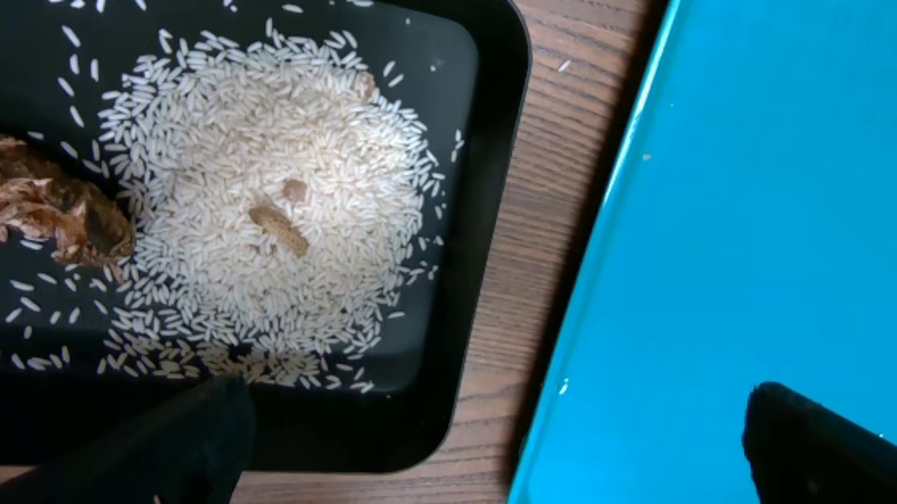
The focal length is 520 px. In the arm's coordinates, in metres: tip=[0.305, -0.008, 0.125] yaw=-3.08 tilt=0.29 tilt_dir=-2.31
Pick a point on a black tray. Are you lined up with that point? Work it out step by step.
Black tray: pixel (444, 24)
Going straight down, the gripper lands at: (432, 221)
Gap right in the picture ≈ 0.006 m
Gap up in the picture ≈ 0.079 m
Picture right, in the arm's axes = (cos(yaw), sin(yaw)) = (cos(-3.08), sin(-3.08)) = (-0.998, -0.062)
Picture up, in the arm's axes = (-sin(yaw), cos(yaw)) = (0.062, -0.998)
Move = gap right · picture right + gap up · picture up = 0.006 · (-0.998, -0.062) + 0.079 · (0.062, -0.998) = (-0.001, -0.079) m
New position = tip + move = (0.305, -0.008) + (-0.001, -0.079) = (0.304, -0.087) m
Distance to move = √((-0.001)² + (-0.079)²) = 0.079 m
Lined up (within 0.02 m)? 0.079 ≥ 0.02, so no
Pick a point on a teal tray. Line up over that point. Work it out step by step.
Teal tray: pixel (794, 266)
Going straight down, the gripper lands at: (432, 221)
Gap right in the picture ≈ 0.189 m
Gap up in the picture ≈ -0.034 m
Picture right, in the arm's axes = (cos(yaw), sin(yaw)) = (cos(-3.08), sin(-3.08)) = (-0.998, -0.062)
Picture up, in the arm's axes = (-sin(yaw), cos(yaw)) = (0.062, -0.998)
Move = gap right · picture right + gap up · picture up = 0.189 · (-0.998, -0.062) + (-0.034) · (0.062, -0.998) = (-0.191, 0.022) m
New position = tip + move = (0.305, -0.008) + (-0.191, 0.022) = (0.114, 0.014) m
Distance to move = √((-0.191)² + 0.022²) = 0.192 m
Lined up before the move (within 0.02 m)? 0.192 ≥ 0.02, so no
